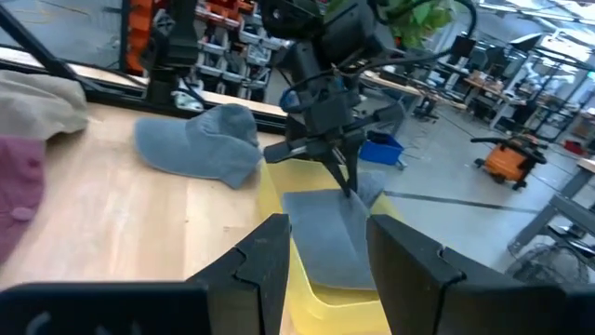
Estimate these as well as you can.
Input: How far above or below the gripper's pointing line is the yellow bin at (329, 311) in the wrist camera image?
(A) down: 6.4 in (B) up: 6.4 in
Output: A
Input: How far ahead of your fingertips is the maroon hat, counting only the way the gripper faces?
(A) 17.0 in (B) 9.1 in (C) 31.6 in
Output: B
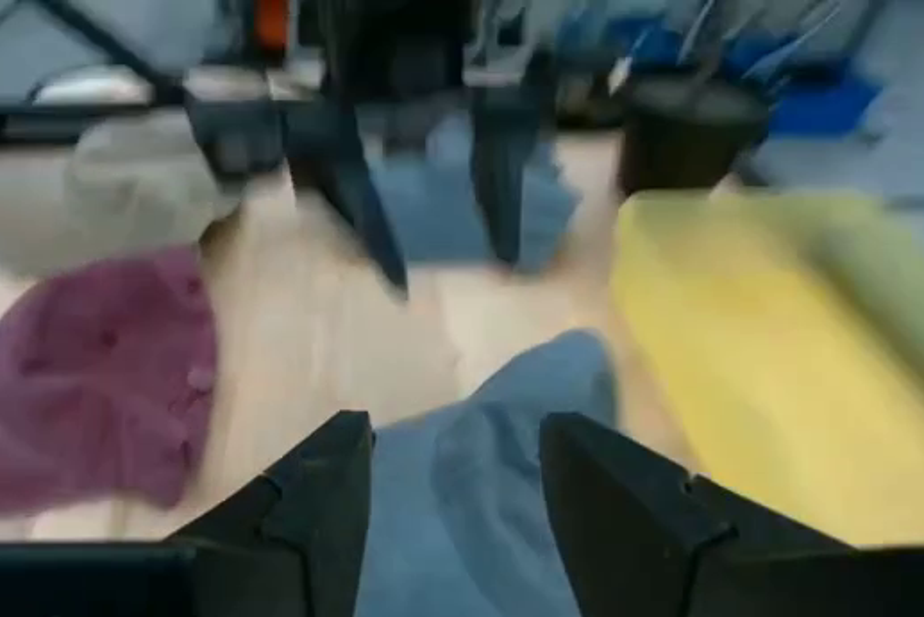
Input: How far ahead of your fingertips is the tan hat at (124, 197), counting only the way the gripper faces?
(A) 13.3 in (B) 7.4 in
Output: A
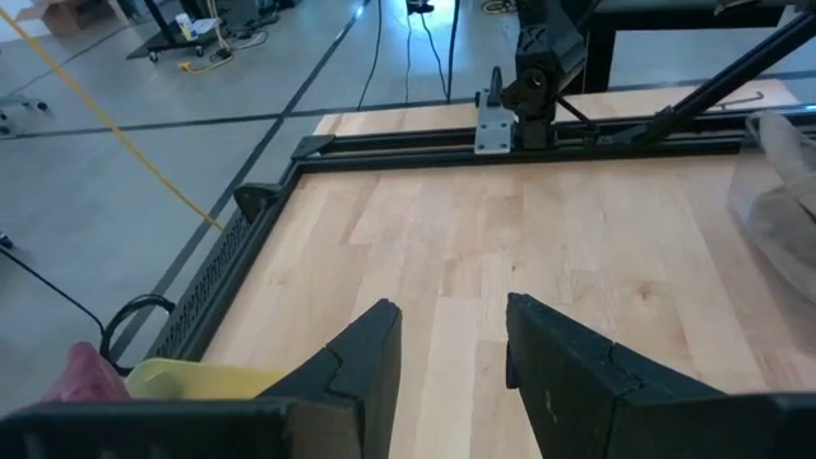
Input: How far ahead of your fingertips is the yellow bin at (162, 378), counting only the way the gripper faces?
(A) 5.5 in (B) 21.1 in (C) 8.6 in (D) 13.5 in
Output: C
